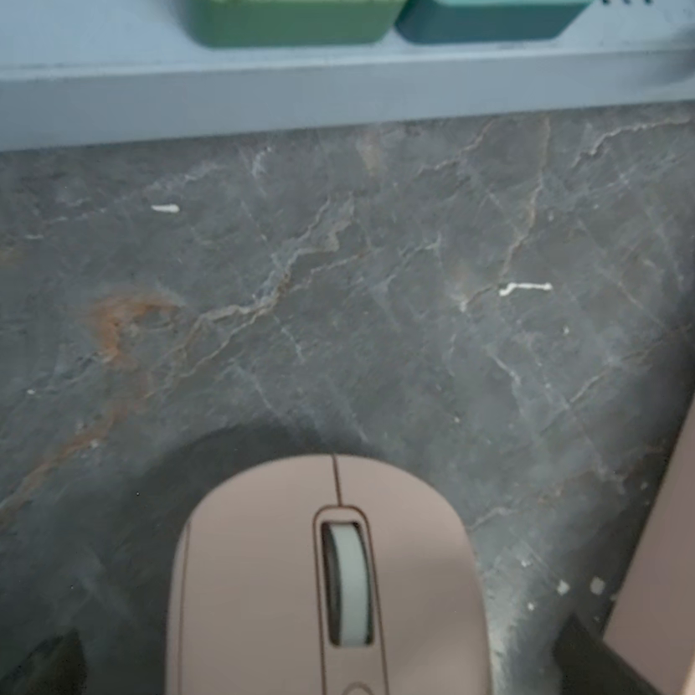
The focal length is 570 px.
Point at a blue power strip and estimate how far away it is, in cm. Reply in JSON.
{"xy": [302, 88], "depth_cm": 11.9}
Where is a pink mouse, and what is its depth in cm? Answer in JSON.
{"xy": [327, 645], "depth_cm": 9.1}
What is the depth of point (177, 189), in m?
0.129
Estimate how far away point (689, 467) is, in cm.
13.7
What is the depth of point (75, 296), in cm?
12.0
